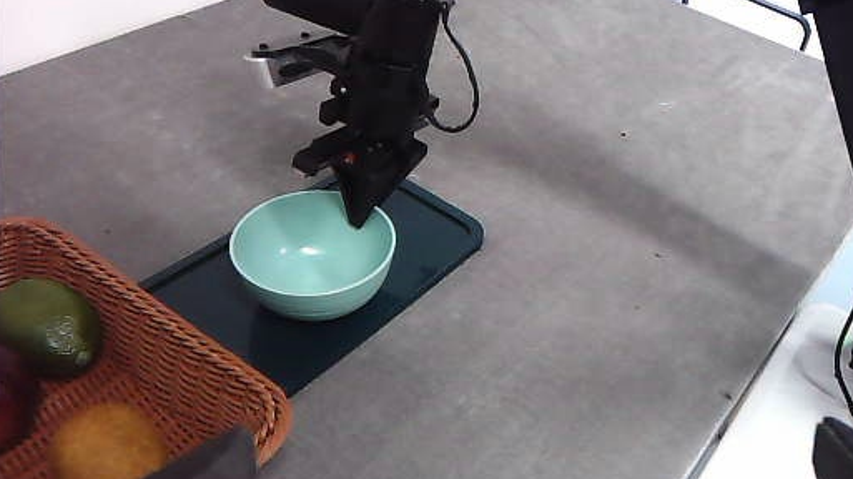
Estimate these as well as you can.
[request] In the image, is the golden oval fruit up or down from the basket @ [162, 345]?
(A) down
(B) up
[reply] A
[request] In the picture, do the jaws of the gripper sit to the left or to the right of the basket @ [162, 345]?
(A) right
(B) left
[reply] A
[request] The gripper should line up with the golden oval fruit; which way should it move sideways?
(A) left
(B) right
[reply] A
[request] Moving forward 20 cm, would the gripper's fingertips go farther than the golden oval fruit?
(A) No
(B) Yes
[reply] A
